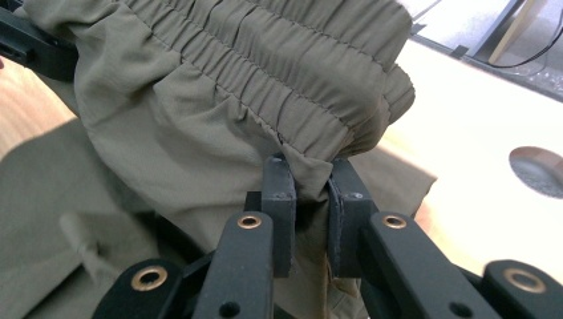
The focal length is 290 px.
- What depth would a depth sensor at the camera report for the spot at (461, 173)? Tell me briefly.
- Approximately 21.6 centimetres.
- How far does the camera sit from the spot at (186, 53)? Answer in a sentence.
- The depth is 11.5 centimetres.
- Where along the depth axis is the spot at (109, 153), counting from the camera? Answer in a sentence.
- The depth is 13.0 centimetres.
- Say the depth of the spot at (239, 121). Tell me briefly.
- Approximately 10.3 centimetres.
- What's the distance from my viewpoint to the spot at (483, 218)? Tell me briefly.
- Around 19.5 centimetres.
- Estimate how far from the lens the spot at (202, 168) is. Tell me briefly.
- Around 11.3 centimetres.
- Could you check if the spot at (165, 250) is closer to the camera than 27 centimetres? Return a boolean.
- True
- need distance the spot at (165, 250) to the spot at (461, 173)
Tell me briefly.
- Roughly 21.9 centimetres.
